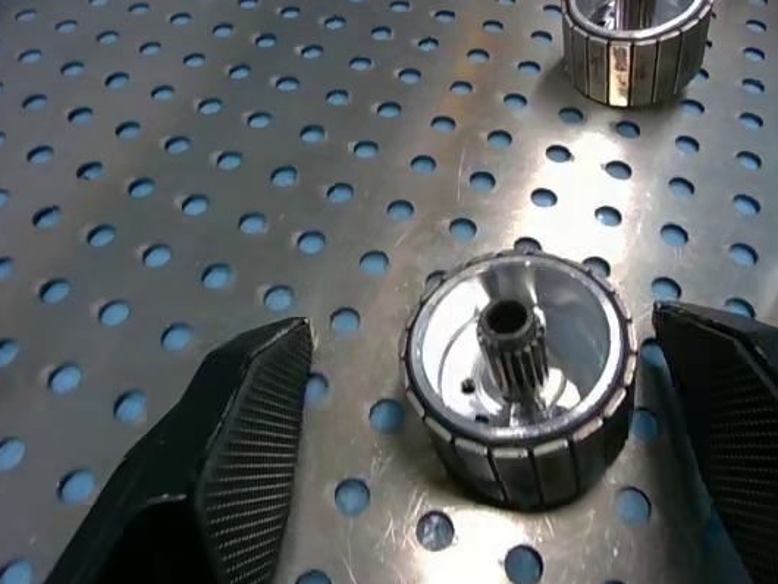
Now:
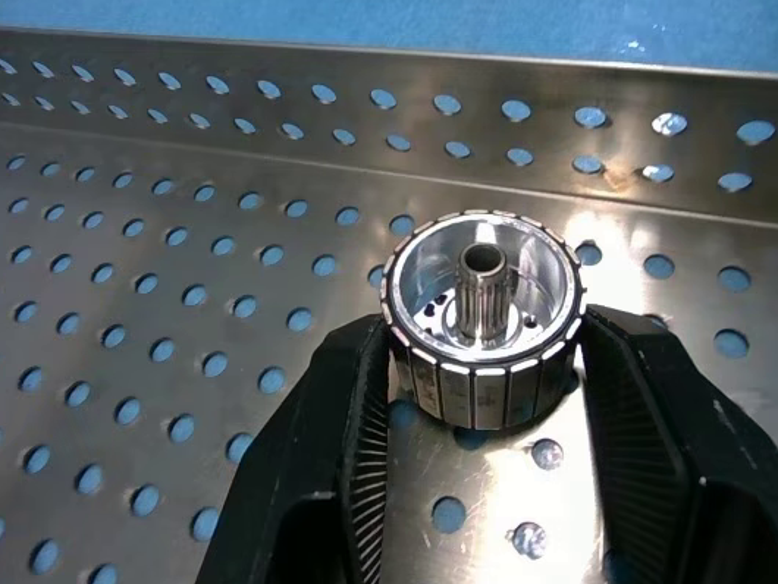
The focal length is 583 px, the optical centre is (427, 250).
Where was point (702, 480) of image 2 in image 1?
on the gripper
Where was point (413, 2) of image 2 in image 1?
out of view
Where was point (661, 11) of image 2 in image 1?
out of view
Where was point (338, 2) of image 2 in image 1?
out of view
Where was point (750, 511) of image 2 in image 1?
on the gripper
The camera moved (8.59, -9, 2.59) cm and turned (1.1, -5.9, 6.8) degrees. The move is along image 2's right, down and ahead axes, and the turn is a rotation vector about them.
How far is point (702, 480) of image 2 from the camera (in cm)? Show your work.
Match in image 1: it moves with the camera, so can't triangulate
Estimated depth ≈ 6.2 cm
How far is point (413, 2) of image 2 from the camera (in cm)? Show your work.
Match in image 1: out of view, so can't triangulate
Estimated depth ≈ 19.4 cm
